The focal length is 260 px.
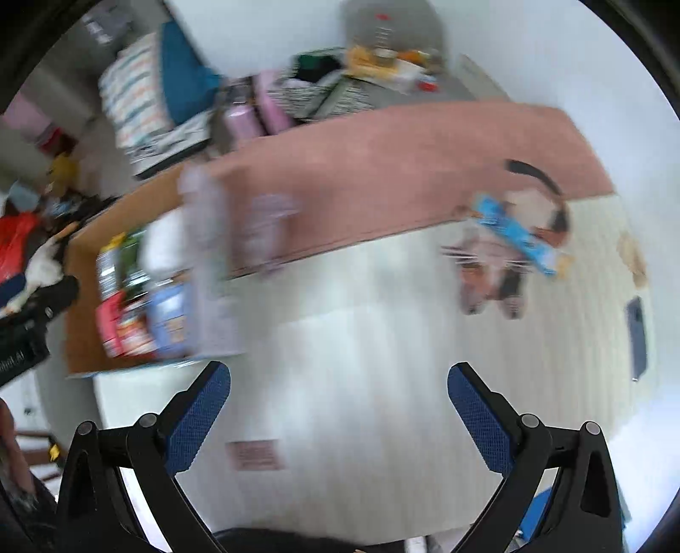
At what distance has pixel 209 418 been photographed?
8.2 cm

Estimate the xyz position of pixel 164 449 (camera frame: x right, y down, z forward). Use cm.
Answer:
(-5.1, 4.7, 5.3)

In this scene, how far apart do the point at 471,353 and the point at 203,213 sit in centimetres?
36.9

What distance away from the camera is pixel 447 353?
0.297 meters

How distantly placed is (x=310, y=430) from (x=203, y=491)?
241mm

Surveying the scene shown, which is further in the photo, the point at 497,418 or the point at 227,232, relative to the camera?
the point at 227,232

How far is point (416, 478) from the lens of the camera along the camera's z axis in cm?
26.7

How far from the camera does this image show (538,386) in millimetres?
267

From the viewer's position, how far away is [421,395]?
11.43 inches

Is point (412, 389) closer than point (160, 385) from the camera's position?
Yes

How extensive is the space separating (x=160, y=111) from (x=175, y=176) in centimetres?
81.6

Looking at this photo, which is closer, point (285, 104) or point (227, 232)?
point (227, 232)

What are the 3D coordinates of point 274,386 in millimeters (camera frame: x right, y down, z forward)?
(-80, 125, 313)

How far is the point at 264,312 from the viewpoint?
1.092ft

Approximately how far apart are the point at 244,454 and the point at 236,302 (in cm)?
21.9

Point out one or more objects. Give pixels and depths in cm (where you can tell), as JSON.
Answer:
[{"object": "dark phone", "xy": [637, 335]}, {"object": "cream striped mat", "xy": [361, 340], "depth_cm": 31.2}, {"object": "light blue packet", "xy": [514, 234], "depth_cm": 30.8}]

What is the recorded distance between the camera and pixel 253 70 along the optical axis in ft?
2.542

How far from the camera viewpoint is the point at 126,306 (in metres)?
0.319
